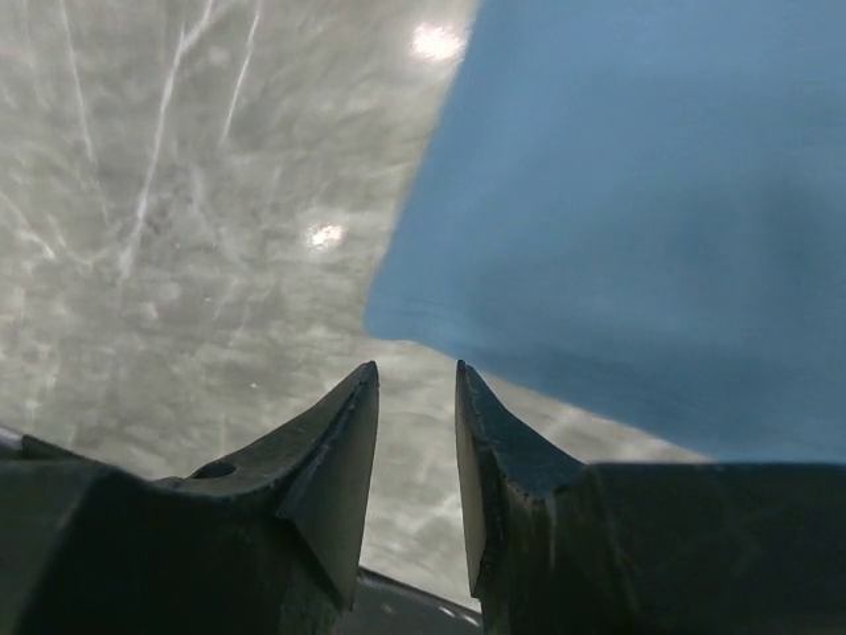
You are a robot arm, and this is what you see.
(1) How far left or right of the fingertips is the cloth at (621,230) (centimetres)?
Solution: Estimate: 6.7 centimetres to the right.
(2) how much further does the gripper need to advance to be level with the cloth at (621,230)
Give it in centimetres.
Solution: The cloth at (621,230) is 4.9 centimetres ahead.
